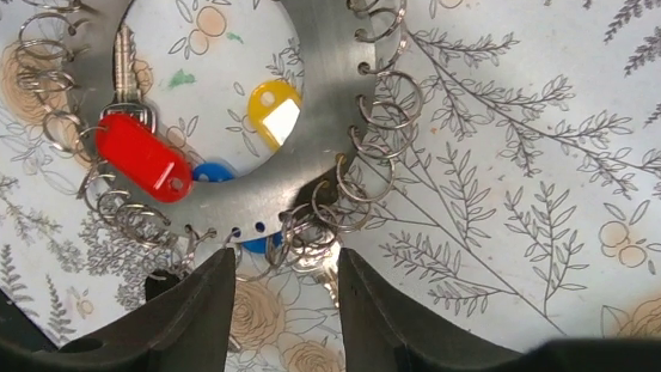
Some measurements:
* **the blue tag at pixel x=210, y=171 lateral offset:** left 3.3 cm
* **distance camera to the blue tag at pixel x=210, y=171:** 20.3 cm
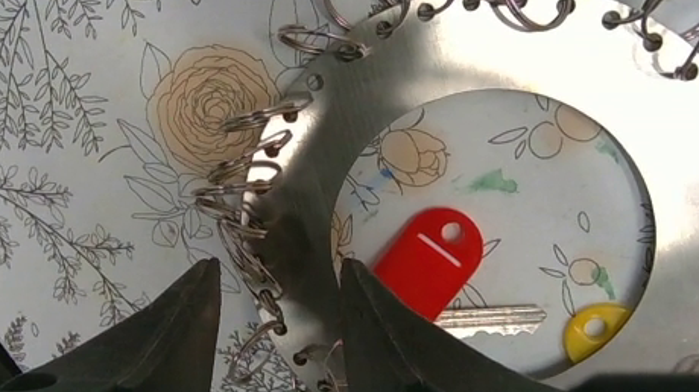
* **the red key at pixel x=427, y=259 lateral offset:** right 4.2 cm
* **distance camera to the red key at pixel x=427, y=259:** 16.9 cm
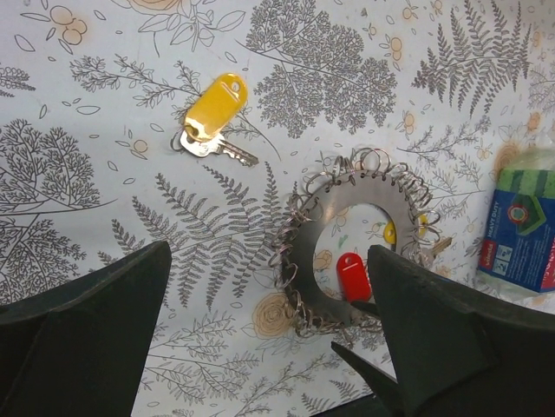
* **the packet at pixel x=525, y=229 lateral offset:** right 24.9 cm
* **distance camera to the loose yellow key at pixel x=218, y=108:** 20.7 cm
